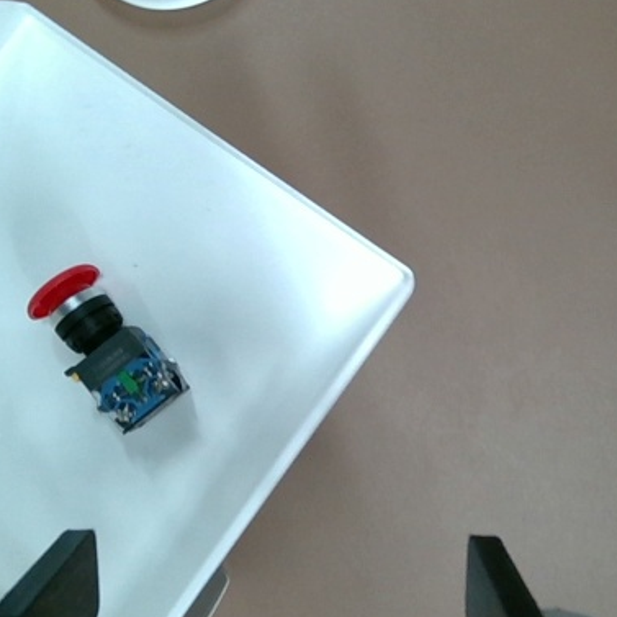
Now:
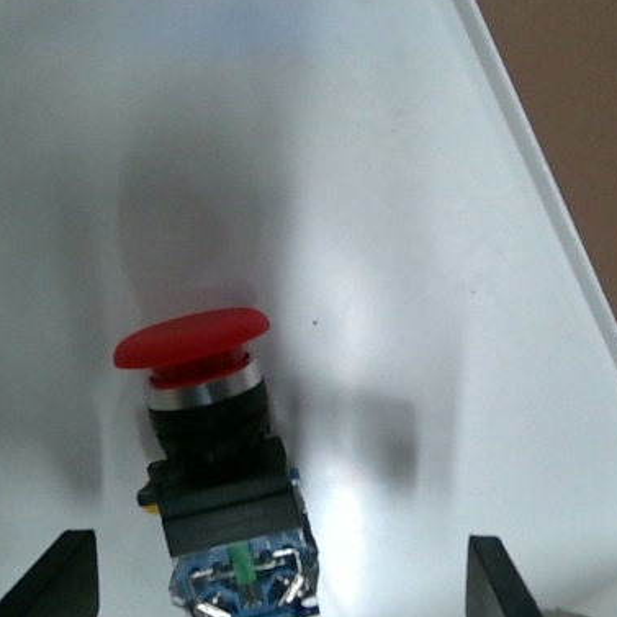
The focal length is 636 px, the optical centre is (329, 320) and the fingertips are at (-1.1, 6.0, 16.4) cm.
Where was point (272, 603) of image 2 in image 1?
[152, 395]
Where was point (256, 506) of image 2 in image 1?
[118, 348]
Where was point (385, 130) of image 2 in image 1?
[125, 156]
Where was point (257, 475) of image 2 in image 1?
[113, 333]
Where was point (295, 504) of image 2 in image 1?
[135, 338]
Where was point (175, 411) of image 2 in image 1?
[62, 320]
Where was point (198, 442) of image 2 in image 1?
[77, 330]
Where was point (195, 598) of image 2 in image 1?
[113, 411]
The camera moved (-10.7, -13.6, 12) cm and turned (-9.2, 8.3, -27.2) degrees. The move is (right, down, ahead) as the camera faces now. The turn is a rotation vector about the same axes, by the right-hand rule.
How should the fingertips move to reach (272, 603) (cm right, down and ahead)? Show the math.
In image 1: (152, 395)
Lens distortion: small
Corrected for the turn = (152, 395) rotated by (9.2, -8.3, 27.2) degrees = (59, 181)
Disparity in y = 181 - 603 = -422 px
Pixels from centre = 181 - 320 = -139 px
Depth = (focal length * move down - pixels from centre * move ahead) / disparity = (636 * (-13.6) - (-139) * 12) / (-422) = (-8649.6 - (-1668)) / (-422) = -6981.6 / (-422) = 16.5 cm
Right of the camera = (x - centre x) * depth / focal length = (272 - 329) * 16.5 / 636 = -1.5 cm
Down from the camera = (y - centre y) * depth / focal length = (603 - 320) * 16.5 / 636 = 7.3 cm
From the fingertips = (right, down, depth) - fingertips = (-1.5, 7.3, 16.5) - (-1.1, 6.0, 16.4) = (-0.4, 1.3, 0.1) cm
Between the fingers? maybe
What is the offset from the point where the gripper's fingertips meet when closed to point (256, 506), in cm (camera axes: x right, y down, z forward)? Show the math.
In image 1: (118, 348)
Lens distortion: small
Corrected for the turn = (118, 348) rotated by (9.2, -8.3, 27.2) degrees = (44, 117)
Disparity in y = 117 - 506 = -389 px
Pixels from centre = 117 - 320 = -203 px
Depth = (focal length * move down - pixels from centre * move ahead) / disparity = (636 * (-13.6) - (-203) * 12) / (-389) = (-8649.6 - (-2436)) / (-389) = -6213.6 / (-389) = 16.0 cm
Right of the camera = (x - centre x) * depth / focal length = (256 - 329) * 16.0 / 636 = -1.8 cm
Down from the camera = (y - centre y) * depth / focal length = (506 - 320) * 16.0 / 636 = 4.7 cm
From the fingertips = (right, down, depth) - fingertips = (-1.8, 4.7, 16.0) - (-1.1, 6.0, 16.4) = (-0.7, -1.3, -0.4) cm
Between the fingers? maybe
